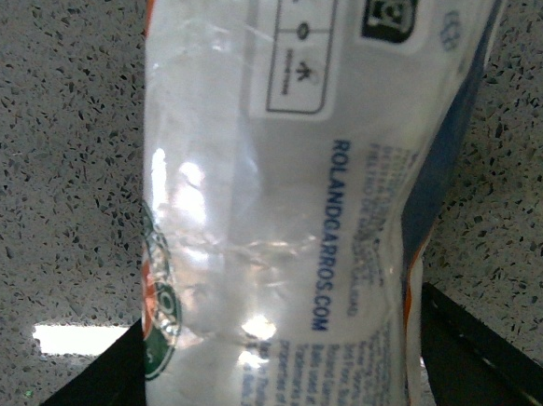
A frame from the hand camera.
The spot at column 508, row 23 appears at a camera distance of 10.9 cm.
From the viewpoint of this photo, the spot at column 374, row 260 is 6.5 cm away.
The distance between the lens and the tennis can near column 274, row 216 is 6.2 cm.
